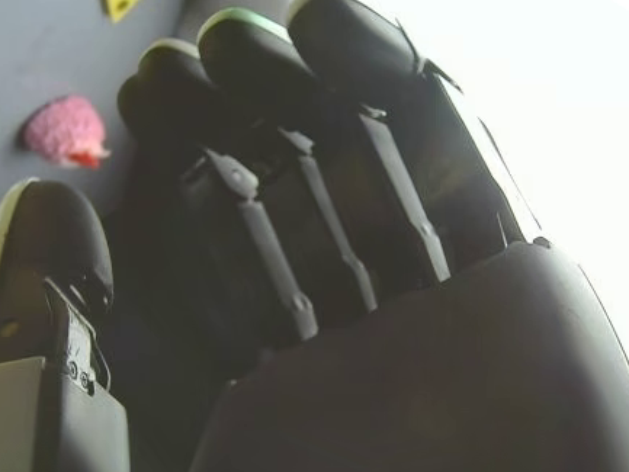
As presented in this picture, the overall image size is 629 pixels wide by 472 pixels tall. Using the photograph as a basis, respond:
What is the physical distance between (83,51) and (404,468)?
1.320 feet

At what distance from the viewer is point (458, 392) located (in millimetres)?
62

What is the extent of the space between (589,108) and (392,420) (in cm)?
31.7

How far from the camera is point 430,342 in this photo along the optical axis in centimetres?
6.7

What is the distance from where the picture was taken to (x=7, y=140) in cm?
39.2

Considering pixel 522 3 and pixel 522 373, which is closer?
pixel 522 373

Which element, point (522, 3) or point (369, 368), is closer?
point (369, 368)

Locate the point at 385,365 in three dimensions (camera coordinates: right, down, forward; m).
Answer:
(0.010, 0.019, 0.069)

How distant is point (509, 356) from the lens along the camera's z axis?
0.060 metres

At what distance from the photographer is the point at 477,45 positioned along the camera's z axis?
12.80 inches

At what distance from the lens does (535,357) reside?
58 millimetres

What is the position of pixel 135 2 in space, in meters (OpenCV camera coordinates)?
(-0.139, -0.182, 0.363)

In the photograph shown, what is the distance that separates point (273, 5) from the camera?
36.8 centimetres

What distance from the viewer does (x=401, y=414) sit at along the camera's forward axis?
64mm

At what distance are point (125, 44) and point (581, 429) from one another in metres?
0.437

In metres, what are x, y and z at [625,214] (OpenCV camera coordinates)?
(0.221, -0.016, 0.338)

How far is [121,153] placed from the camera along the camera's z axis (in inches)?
22.93

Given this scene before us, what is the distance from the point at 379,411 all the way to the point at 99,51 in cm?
40.6

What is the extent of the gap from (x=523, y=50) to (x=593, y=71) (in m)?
0.044

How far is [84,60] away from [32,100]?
53 mm
